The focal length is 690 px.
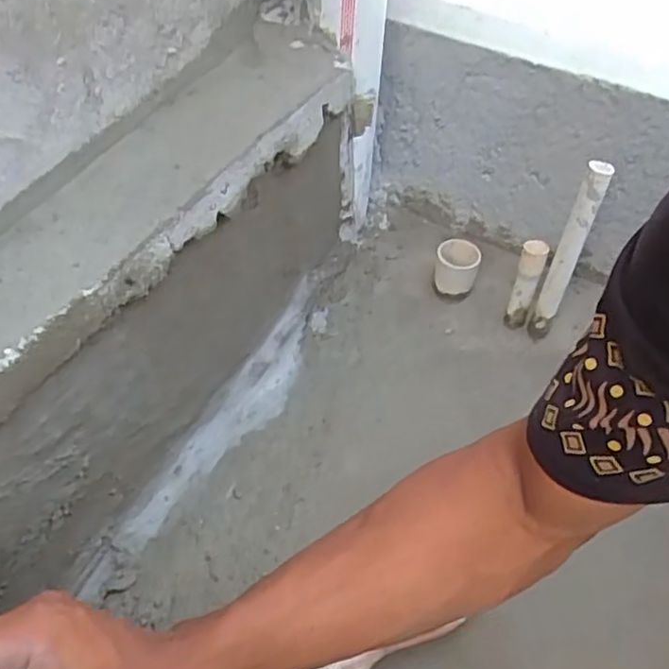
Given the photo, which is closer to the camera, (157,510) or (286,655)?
(286,655)

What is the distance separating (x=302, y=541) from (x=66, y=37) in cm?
42.3

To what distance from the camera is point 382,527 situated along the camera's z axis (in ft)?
1.354

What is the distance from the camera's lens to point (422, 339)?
0.742 metres

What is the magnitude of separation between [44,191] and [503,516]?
370 mm

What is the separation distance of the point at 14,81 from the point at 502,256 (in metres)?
0.535

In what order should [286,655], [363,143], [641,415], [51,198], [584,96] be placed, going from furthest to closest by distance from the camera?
[363,143]
[584,96]
[51,198]
[286,655]
[641,415]

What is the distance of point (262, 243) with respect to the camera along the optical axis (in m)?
0.619

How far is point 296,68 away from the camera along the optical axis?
1.985 feet

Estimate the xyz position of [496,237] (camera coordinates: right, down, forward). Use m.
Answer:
(0.190, -0.114, 0.800)

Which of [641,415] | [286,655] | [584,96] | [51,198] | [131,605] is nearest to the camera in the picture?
[641,415]

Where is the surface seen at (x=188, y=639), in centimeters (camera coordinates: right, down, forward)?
(-8.1, 16.9, 38.6)

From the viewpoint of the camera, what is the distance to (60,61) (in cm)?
44.0

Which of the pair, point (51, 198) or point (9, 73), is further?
point (51, 198)

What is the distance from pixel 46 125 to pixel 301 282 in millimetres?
315

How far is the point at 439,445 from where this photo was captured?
0.654 m

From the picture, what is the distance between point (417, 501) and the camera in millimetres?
414

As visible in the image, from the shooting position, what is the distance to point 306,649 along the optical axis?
0.399 m

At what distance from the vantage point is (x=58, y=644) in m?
0.350

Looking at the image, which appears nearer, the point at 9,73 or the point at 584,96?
the point at 9,73

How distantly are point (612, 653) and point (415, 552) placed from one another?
9.86 inches

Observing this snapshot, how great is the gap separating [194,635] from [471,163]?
557 millimetres

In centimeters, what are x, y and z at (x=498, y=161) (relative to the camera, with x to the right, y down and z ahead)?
(17.6, -18.6, 72.9)
